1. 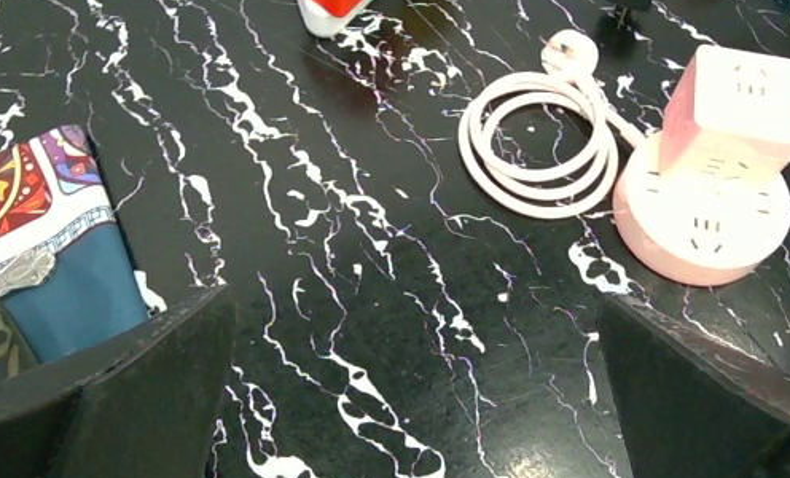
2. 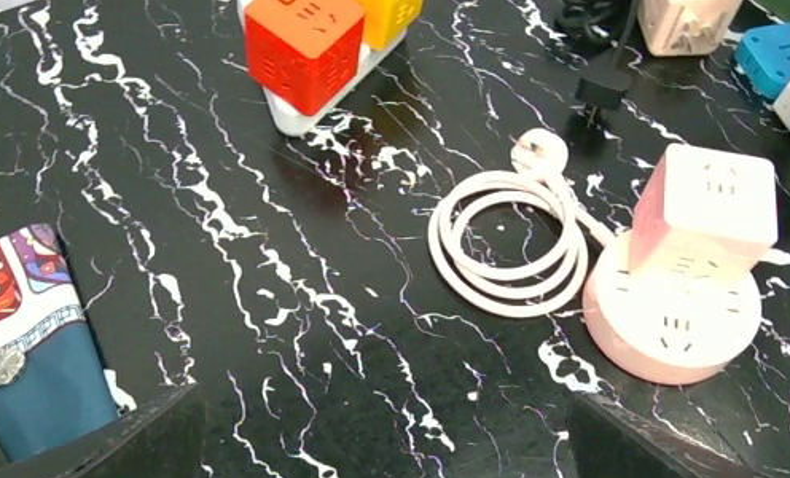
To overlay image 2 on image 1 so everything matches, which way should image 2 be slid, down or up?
up
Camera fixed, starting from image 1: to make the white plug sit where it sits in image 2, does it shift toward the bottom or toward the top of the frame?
toward the bottom
